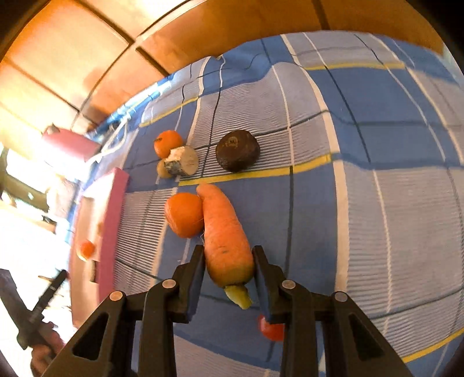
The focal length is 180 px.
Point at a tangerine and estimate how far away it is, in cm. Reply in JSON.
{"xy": [184, 215], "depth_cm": 13.8}
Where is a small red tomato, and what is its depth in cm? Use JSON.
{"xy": [271, 331], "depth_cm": 8.4}
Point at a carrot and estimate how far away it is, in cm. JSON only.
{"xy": [225, 235], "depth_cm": 11.0}
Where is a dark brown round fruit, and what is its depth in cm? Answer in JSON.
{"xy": [238, 151], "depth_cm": 15.5}
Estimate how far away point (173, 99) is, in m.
0.291
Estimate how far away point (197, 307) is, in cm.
13.5
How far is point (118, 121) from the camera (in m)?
0.483
